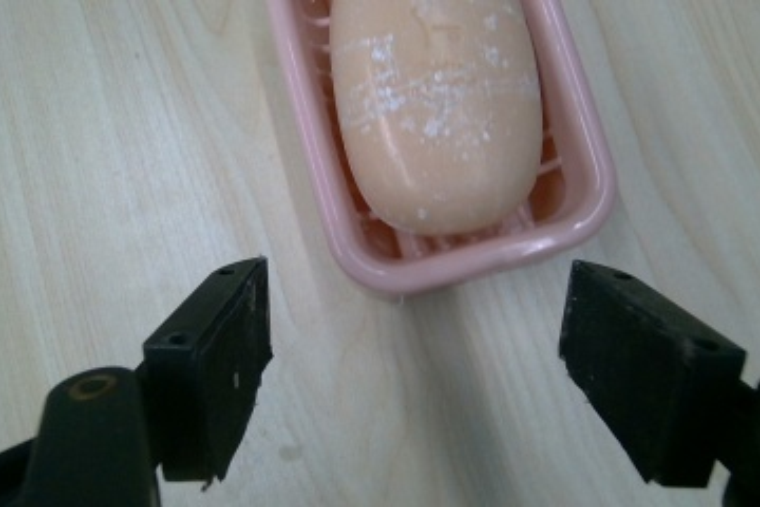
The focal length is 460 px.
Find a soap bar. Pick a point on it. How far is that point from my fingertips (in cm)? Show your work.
Where the fingertips would meet: pixel (407, 280), depth ≈ 11.2 cm
Soap bar: pixel (438, 100), depth ≈ 12.2 cm
Forward = object depth - fingertip depth = 12.2 - 11.2 = 1.0 cm
Right of the fingertips ≈ 0.9 cm
Down from the fingertips ≈ -4.7 cm
Straight-line distance = sqrt(forward^2 + right^2 + down^2) = sqrt(1.0^2 + 0.9^2 + (-4.7)^2) = 4.9 cm
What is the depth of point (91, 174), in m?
0.172
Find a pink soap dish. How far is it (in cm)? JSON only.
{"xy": [400, 263], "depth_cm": 13.0}
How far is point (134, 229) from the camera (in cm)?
16.9
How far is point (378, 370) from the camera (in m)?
0.159
